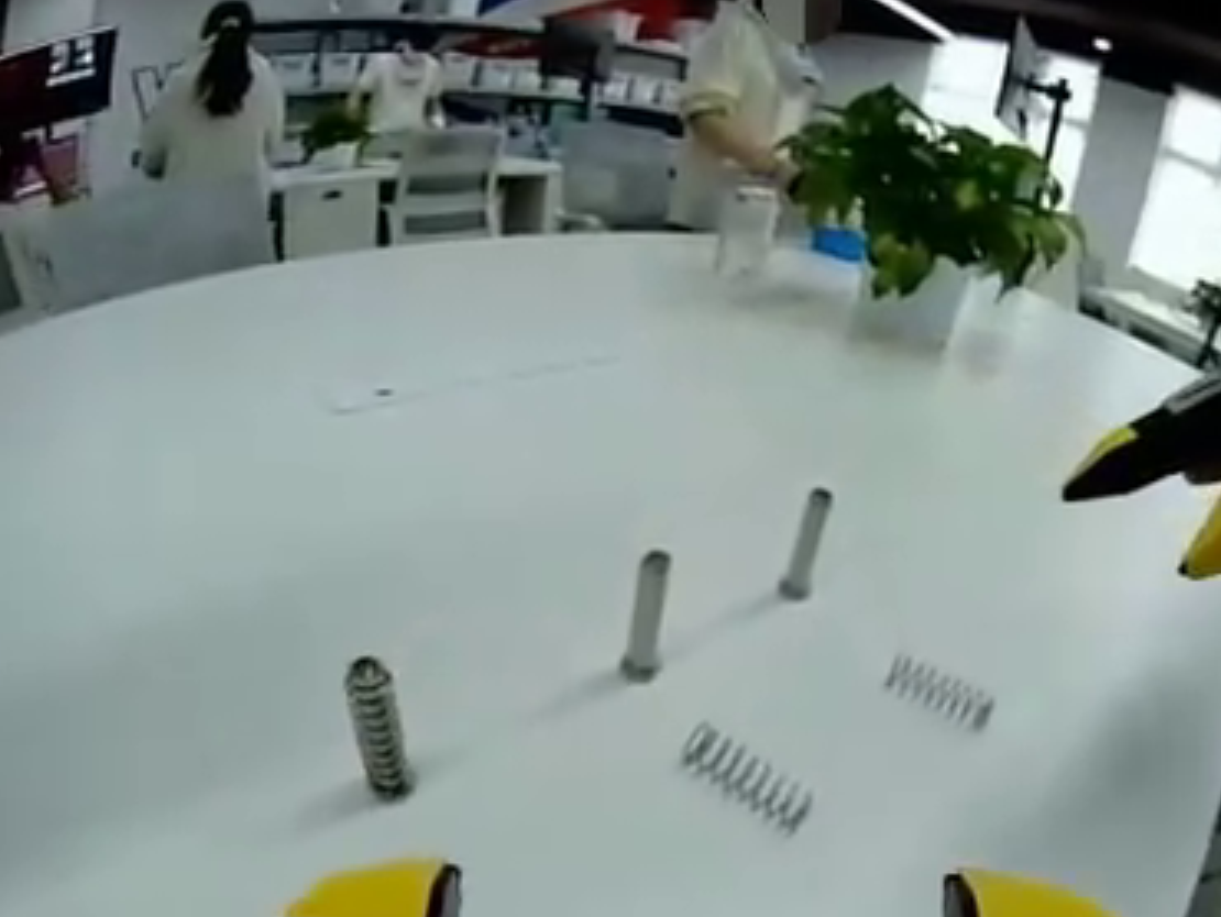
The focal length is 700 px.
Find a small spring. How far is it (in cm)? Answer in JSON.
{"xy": [714, 757], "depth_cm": 26.2}
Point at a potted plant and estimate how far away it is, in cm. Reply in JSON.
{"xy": [955, 206], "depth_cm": 70.8}
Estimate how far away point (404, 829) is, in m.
0.208
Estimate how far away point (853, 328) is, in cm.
88.6
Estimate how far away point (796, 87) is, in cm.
142.7
